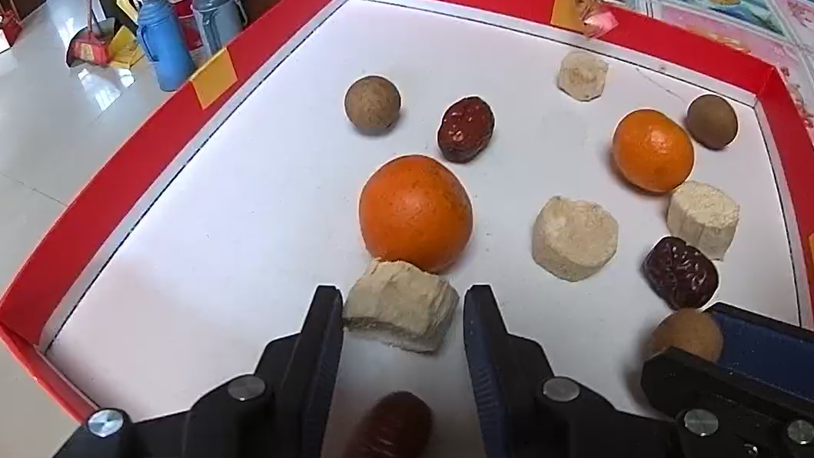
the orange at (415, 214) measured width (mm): 33
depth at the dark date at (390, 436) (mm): 104
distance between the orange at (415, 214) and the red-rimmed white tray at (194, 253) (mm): 85
